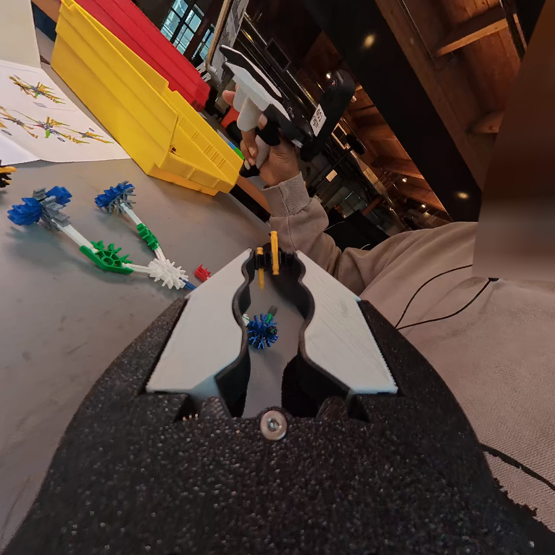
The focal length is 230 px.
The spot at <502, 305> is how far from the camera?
23.5 centimeters

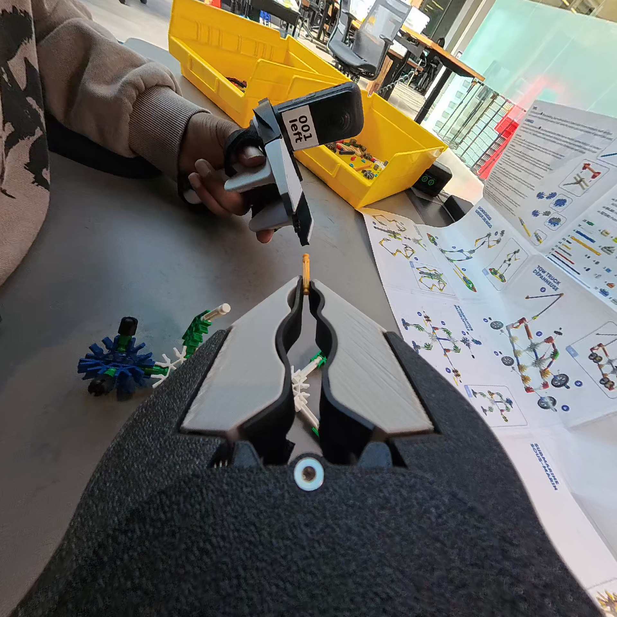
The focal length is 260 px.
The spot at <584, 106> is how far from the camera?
311.3 centimeters

